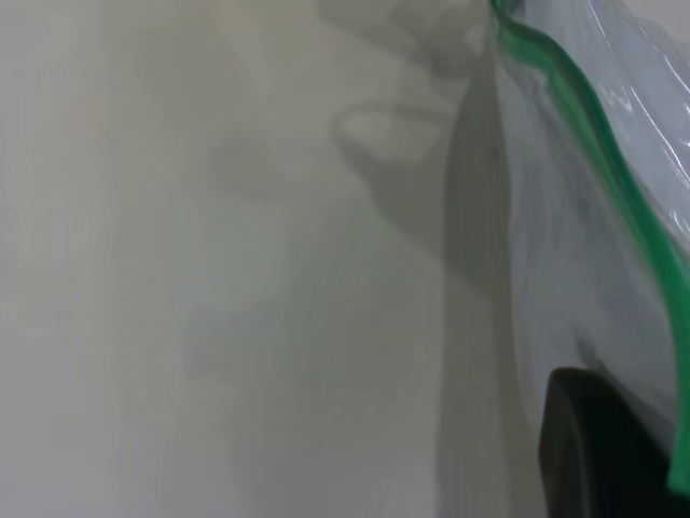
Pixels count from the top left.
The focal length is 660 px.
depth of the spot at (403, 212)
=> roughly 30.7 centimeters
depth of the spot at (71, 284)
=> roughly 30.1 centimeters
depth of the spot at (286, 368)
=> roughly 27.8 centimeters
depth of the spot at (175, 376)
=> roughly 28.1 centimeters
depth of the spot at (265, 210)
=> roughly 31.4 centimeters
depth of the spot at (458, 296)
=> roughly 28.5 centimeters
